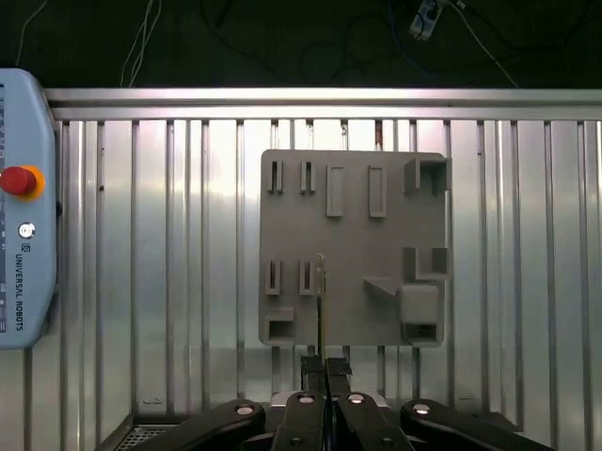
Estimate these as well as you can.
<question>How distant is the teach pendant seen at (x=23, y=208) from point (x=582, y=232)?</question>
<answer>Approximately 62.0 cm.</answer>
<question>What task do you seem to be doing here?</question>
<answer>I seem to be holding a thin piece over a grey board with slots and raised holders, perhaps to insert it.</answer>
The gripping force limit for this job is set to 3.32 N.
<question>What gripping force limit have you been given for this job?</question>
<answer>The gripping force limit is 3.32 N.</answer>
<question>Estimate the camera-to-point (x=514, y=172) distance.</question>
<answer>Approximately 43.4 cm.</answer>
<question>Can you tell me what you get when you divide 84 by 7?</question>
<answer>12</answer>
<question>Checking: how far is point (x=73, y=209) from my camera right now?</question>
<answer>Approximately 41.9 cm.</answer>
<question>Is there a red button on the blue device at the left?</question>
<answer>Yes, there is.</answer>
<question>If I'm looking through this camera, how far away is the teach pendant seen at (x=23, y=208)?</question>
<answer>Approximately 38.5 cm.</answer>
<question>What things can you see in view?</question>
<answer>A gripper, a thin held piece, a grey fixture board, a ribbed metal table, a teach pendant and cables</answer>
